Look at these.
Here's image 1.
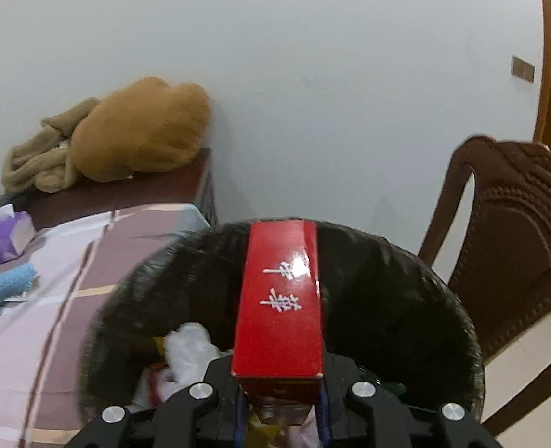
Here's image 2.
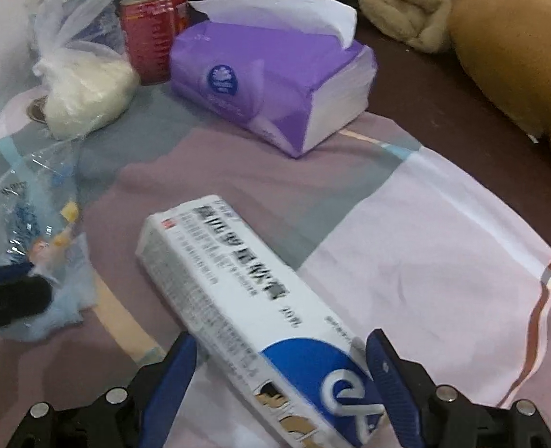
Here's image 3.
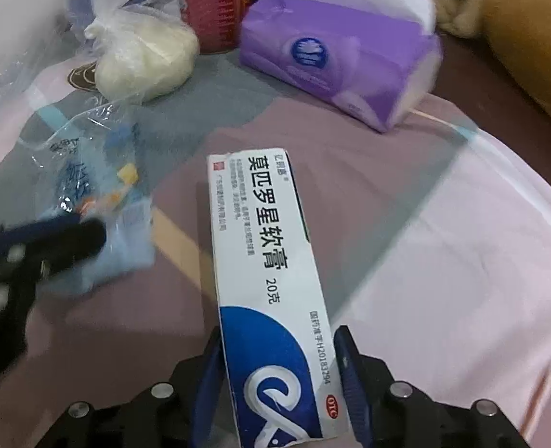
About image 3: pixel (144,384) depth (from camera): 10.9 cm
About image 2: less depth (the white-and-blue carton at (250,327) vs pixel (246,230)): the white-and-blue carton at (250,327)
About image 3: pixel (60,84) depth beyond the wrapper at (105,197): 4.8 cm
